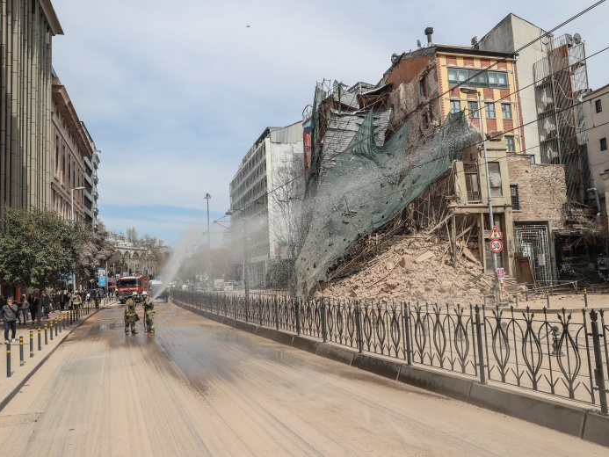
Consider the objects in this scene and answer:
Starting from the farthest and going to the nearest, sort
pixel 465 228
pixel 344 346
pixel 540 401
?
pixel 465 228 → pixel 344 346 → pixel 540 401

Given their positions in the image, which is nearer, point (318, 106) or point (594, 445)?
point (594, 445)

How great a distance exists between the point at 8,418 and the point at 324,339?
295 inches

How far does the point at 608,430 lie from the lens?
5227mm

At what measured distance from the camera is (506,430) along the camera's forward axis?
5.98 m

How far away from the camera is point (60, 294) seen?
40595 millimetres

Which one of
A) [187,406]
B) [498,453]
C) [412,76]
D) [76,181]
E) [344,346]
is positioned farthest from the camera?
[76,181]

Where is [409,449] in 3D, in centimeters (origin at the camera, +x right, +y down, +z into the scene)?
(115, 243, 534)

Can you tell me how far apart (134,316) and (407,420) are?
15.0 meters

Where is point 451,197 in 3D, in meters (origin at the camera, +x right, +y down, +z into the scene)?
(8.59, -1.83, 28.43)

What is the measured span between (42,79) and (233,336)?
3292cm

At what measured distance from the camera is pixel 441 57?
38.9 meters

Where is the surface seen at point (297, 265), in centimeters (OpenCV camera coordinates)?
(-41, 218, 2836)

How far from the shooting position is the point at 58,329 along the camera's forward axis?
21394 mm

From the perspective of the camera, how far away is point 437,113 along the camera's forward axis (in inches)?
1551

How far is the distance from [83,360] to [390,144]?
24.8 m

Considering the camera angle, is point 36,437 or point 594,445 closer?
point 594,445

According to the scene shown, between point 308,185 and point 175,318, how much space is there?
14.7 metres

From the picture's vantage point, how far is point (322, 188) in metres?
32.7

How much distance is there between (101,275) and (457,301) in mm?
40634

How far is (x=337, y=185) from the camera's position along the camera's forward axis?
31599 millimetres

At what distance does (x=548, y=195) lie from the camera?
3719 centimetres

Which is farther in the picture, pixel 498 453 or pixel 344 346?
pixel 344 346
